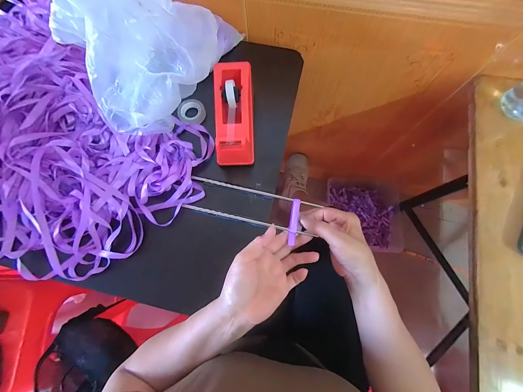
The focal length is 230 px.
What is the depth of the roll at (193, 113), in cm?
41.5
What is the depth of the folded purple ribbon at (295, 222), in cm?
36.3
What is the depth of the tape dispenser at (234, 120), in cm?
37.5
